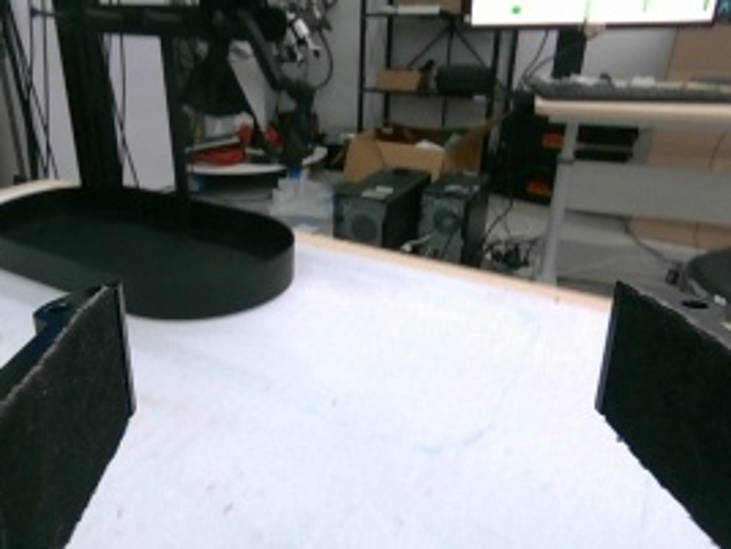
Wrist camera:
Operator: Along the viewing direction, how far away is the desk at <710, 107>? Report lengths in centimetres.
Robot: about 139.5 centimetres
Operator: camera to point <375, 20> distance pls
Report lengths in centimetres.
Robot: about 353.2 centimetres
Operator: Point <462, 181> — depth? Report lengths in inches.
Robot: about 78.6 inches
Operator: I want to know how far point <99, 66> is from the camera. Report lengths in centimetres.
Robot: about 131.6 centimetres
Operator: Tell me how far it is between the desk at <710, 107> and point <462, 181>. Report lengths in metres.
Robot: about 0.750 metres
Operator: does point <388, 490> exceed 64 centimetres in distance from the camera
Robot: no
